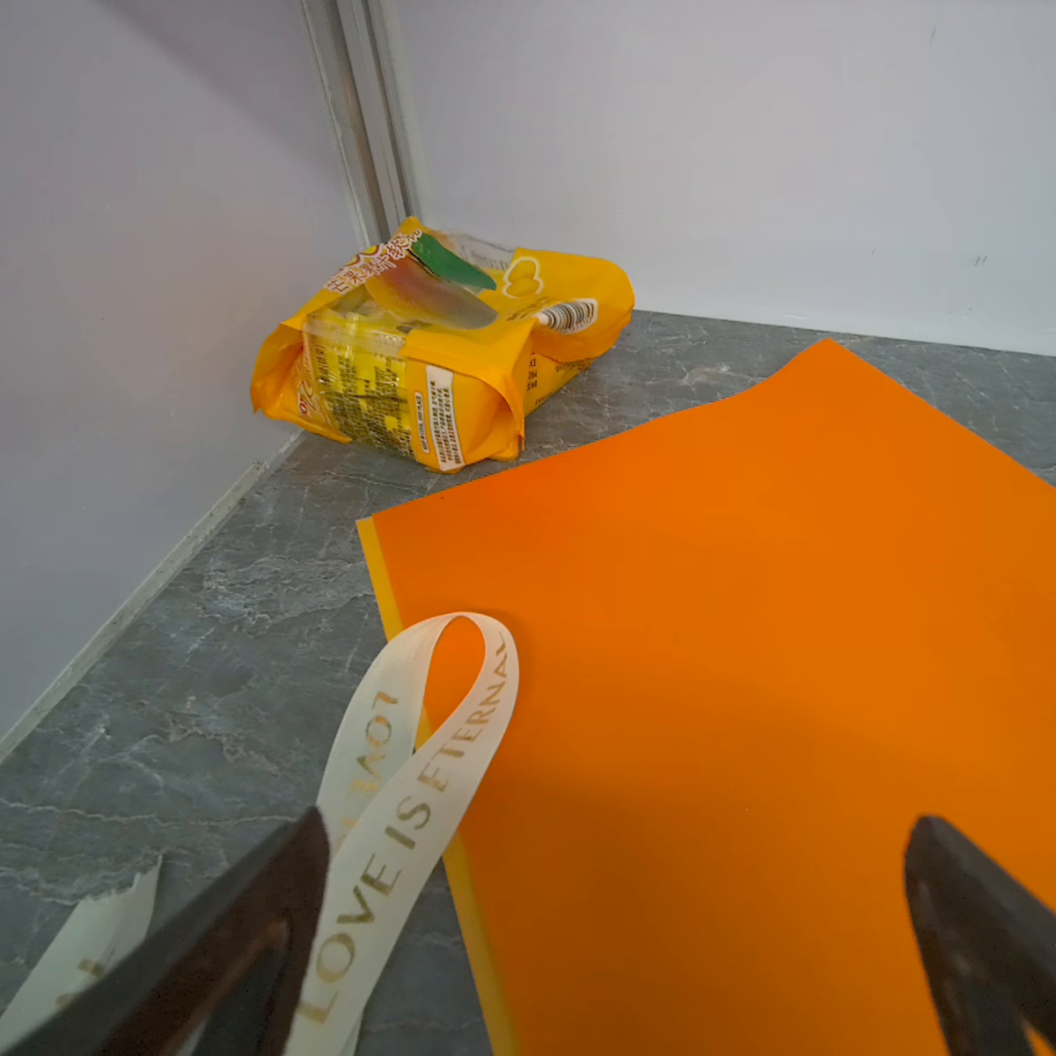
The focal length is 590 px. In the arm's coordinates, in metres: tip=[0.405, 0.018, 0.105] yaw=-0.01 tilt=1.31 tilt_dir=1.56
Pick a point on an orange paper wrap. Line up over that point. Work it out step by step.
Orange paper wrap: at (840, 685)
Where the gripper would land: (593, 1010)
Gap right in the image ≈ 0.092 m
Gap up in the image ≈ 0.087 m
Image right, in the arm's axes = (cos(yaw), sin(yaw)) = (cos(-0.01), sin(-0.01)) = (1.000, -0.010)
Image up, in the arm's axes = (-sin(yaw), cos(yaw)) = (0.010, 1.000)
Move = gap right × image right + gap up × image up = 0.092 × (1.000, -0.010) + 0.087 × (0.010, 1.000) = (0.093, 0.086) m
New position = tip + move = (0.405, 0.018) + (0.093, 0.086) = (0.498, 0.104) m
Length of the move = √(0.093² + 0.086²) = 0.127 m
Lined up to begin with (within 0.02 m)? 0.127 ≥ 0.02, so no
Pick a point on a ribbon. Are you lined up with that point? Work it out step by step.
Ribbon: at (420, 777)
Where the gripper would land: (593, 1010)
Gap right in the image ≈ -0.053 m
Gap up in the image ≈ 0.052 m
Image right, in the arm's axes = (cos(yaw), sin(yaw)) = (cos(-0.01), sin(-0.01)) = (1.000, -0.010)
Image up, in the arm's axes = (-sin(yaw), cos(yaw)) = (0.010, 1.000)
Move = gap right × image right + gap up × image up = -0.053 × (1.000, -0.010) + 0.052 × (0.010, 1.000) = (-0.052, 0.053) m
New position = tip + move = (0.405, 0.018) + (-0.052, 0.053) = (0.353, 0.071) m
Length of the move = √((-0.052)² + 0.053²) = 0.074 m
Lined up (within 0.02 m)? 0.074 ≥ 0.02, so no
